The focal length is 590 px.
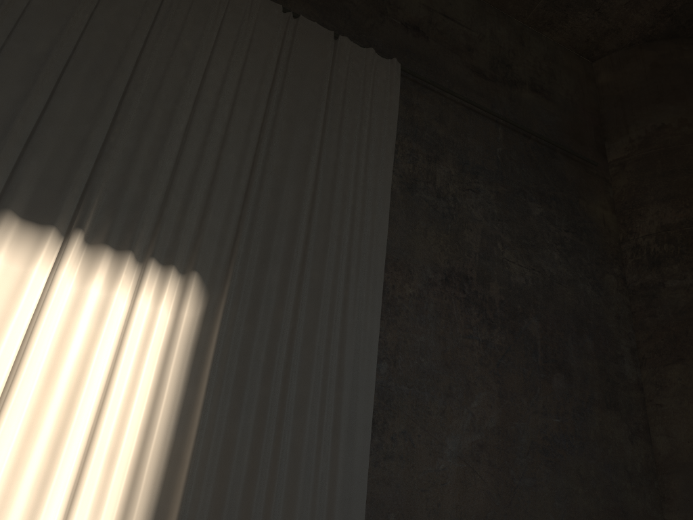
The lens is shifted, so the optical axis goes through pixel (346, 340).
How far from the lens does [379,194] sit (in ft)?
22.7

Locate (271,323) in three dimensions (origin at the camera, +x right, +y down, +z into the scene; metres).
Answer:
(-0.71, -0.16, 5.61)

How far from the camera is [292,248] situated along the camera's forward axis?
6033 mm

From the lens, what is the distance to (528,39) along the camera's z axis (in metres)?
10.3

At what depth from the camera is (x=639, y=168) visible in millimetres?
9320

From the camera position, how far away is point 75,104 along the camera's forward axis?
5.67 m

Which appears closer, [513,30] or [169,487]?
[169,487]

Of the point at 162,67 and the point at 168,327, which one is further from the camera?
the point at 162,67

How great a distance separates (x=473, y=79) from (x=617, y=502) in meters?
6.34

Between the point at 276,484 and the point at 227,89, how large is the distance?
4.35 metres

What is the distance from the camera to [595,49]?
422 inches

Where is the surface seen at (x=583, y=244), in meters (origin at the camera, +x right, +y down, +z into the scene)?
(3.40, -1.37, 8.52)

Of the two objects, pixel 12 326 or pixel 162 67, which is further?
pixel 162 67

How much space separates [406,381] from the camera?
6.20 metres

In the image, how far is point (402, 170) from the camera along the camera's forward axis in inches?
295

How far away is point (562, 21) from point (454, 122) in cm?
385

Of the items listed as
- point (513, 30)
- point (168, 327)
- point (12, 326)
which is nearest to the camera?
point (12, 326)

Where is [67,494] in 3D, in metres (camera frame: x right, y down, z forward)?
(-2.04, 1.13, 4.35)

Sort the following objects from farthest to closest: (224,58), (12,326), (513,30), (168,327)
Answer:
(513,30) > (224,58) > (168,327) > (12,326)

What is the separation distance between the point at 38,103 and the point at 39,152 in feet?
2.06

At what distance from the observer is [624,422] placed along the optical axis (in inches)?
290

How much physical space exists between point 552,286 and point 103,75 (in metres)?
5.81

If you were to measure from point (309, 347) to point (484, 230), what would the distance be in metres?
3.30
